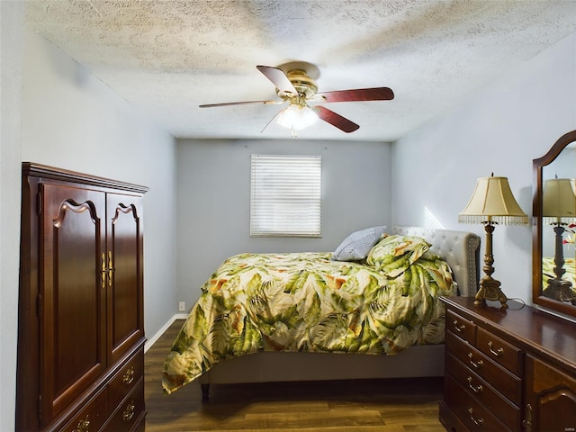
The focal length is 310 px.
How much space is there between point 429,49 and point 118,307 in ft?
7.46

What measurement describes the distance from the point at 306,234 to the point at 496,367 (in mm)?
2881

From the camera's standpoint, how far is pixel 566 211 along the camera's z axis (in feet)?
5.61

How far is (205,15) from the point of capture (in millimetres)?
1566

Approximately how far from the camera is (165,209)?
3.73 m

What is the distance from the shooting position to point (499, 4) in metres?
1.47

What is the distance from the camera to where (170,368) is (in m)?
2.12

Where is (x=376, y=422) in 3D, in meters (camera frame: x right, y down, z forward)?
(0.59, 1.37, 2.08)

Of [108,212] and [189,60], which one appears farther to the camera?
[189,60]

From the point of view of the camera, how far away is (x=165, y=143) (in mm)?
3744

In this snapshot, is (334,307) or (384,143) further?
(384,143)

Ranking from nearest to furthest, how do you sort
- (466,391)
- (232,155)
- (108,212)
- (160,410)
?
1. (108,212)
2. (466,391)
3. (160,410)
4. (232,155)

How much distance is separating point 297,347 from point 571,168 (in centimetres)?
197

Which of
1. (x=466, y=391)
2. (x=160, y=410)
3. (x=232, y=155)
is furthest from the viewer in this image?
(x=232, y=155)

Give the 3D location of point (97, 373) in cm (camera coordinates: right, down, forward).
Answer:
(-84, 69, 138)

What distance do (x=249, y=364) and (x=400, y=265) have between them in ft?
4.53

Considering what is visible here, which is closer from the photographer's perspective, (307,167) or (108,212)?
(108,212)

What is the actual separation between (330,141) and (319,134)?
1.29ft

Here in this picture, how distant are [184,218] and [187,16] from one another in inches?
117

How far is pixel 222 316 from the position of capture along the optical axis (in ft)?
7.30

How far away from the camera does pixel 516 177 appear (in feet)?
6.93

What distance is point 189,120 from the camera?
335cm

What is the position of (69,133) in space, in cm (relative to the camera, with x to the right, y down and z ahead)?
(-140, -53, 201)
